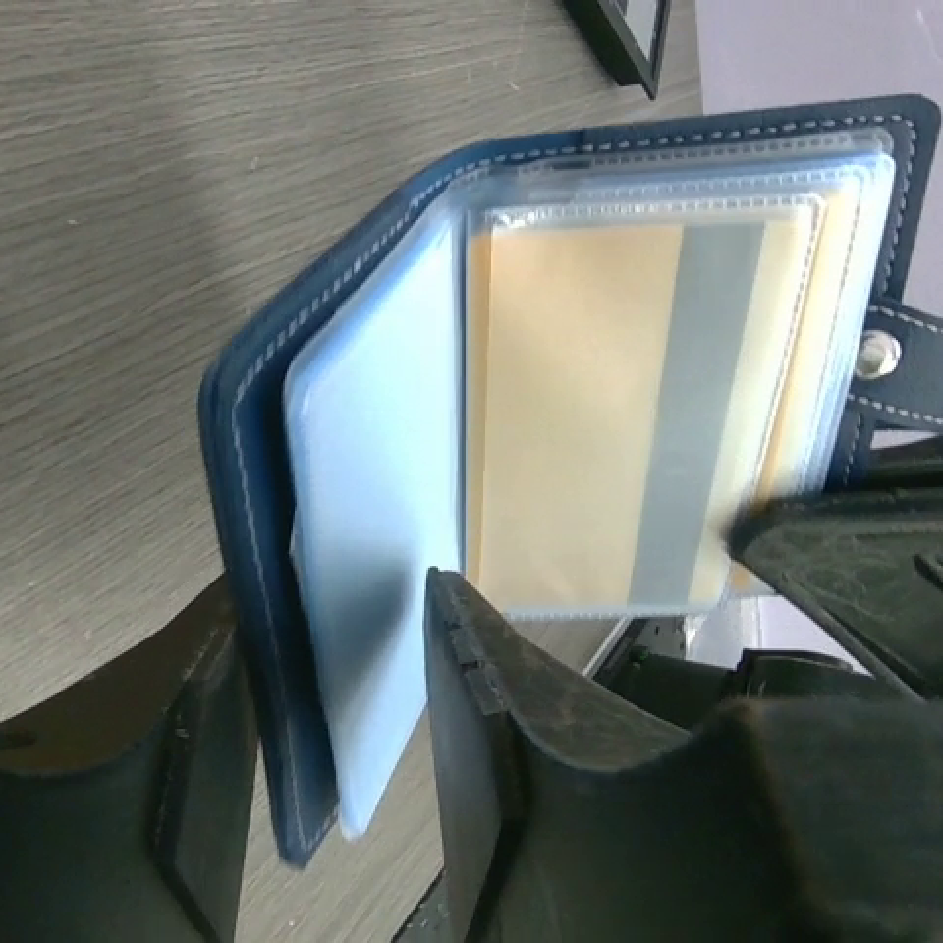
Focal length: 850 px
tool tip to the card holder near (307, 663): 1.2 inches
